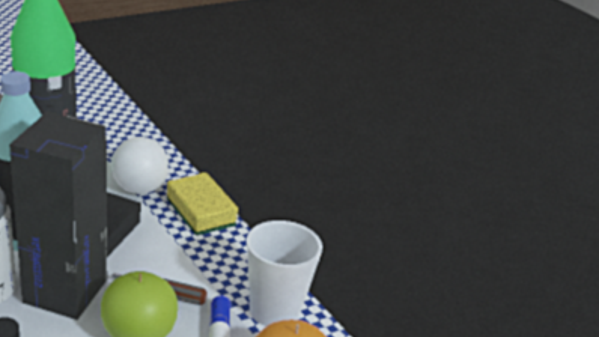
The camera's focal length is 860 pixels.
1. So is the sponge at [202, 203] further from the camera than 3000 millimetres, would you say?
No.
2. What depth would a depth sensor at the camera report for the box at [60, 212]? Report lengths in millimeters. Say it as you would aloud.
Eight hundred four millimetres.
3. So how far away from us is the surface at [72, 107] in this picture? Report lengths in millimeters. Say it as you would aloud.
One thousand forty-seven millimetres.
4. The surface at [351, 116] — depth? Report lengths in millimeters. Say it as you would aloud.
Two thousand eight hundred seventy-four millimetres.
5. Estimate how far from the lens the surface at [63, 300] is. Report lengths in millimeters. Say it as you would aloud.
Eight hundred sixty-two millimetres.
